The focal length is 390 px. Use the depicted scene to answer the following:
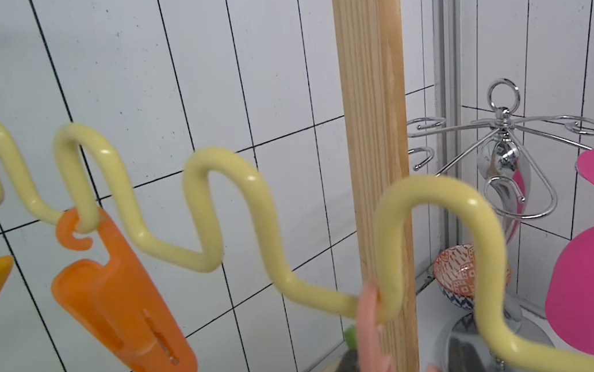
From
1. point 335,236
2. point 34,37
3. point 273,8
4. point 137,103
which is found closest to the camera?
point 34,37

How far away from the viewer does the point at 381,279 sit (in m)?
0.082

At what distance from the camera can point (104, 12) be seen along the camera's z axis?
33.4cm

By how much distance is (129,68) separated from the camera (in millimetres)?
355

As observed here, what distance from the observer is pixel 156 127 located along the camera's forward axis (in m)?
0.380

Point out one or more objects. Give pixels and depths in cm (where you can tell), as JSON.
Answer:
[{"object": "wavy bar", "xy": [451, 189]}, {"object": "pink clip", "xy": [375, 363], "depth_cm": 7.6}]

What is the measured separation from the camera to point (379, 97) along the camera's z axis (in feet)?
0.756

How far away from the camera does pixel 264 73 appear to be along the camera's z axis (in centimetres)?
41.5

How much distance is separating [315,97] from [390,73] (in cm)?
24.1

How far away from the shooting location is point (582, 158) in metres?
0.283

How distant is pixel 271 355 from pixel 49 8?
1.311 ft

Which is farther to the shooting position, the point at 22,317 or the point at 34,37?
the point at 22,317

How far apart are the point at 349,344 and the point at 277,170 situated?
0.235 metres

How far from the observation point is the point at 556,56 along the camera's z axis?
413 mm

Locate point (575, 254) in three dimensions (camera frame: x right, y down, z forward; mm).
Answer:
(254, 62, 313)

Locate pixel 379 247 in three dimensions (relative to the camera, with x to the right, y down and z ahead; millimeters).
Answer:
(18, 12, 80)

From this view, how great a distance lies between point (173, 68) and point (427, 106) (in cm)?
36.1

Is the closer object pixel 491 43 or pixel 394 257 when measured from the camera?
pixel 394 257
